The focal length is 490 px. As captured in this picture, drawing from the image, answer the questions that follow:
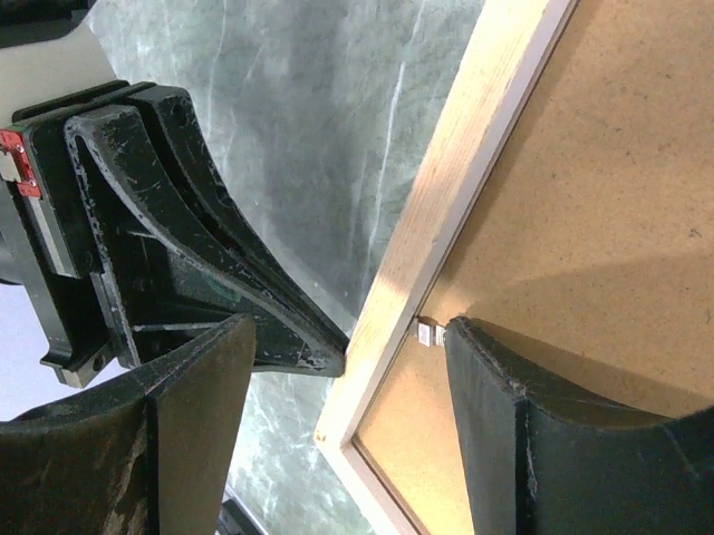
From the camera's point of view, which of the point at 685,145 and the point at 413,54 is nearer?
the point at 685,145

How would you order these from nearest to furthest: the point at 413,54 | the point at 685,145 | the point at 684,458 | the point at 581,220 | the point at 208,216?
the point at 684,458
the point at 685,145
the point at 581,220
the point at 413,54
the point at 208,216

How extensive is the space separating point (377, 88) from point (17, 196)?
0.389 ft

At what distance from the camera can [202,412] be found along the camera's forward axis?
0.342ft

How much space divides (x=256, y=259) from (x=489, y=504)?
0.12 m

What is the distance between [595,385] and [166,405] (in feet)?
0.33

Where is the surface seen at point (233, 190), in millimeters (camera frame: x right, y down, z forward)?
(-70, -44, 275)

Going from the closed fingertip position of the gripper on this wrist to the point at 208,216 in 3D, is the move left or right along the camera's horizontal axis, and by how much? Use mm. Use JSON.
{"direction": "left", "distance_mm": 51}

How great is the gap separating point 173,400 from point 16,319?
46.3 cm

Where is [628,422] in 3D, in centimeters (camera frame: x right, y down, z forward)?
(3.8, 2.2, 6.6)

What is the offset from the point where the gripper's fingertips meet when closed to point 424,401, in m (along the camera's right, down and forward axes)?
(0.026, 0.031, 0.026)

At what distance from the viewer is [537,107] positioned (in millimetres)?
114

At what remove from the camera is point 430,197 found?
14.1cm

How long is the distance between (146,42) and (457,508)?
32.8 centimetres

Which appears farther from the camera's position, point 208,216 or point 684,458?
point 208,216

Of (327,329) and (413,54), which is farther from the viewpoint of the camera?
(327,329)

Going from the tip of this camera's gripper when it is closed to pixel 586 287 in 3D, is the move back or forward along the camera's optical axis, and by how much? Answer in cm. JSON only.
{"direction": "back", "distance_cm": 3.4}

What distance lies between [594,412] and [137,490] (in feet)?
0.23

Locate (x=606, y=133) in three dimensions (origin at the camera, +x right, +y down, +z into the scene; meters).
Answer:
(0.054, -0.029, 0.103)

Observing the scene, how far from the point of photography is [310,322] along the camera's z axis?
0.601ft

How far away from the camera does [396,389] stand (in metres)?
0.19

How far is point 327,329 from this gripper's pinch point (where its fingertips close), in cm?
4.1

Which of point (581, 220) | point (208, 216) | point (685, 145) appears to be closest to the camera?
point (685, 145)

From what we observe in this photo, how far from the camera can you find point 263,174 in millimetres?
243

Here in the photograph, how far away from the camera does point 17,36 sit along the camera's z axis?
0.14 meters

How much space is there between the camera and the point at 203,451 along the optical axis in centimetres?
10.6

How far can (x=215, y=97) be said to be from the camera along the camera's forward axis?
26.2 centimetres
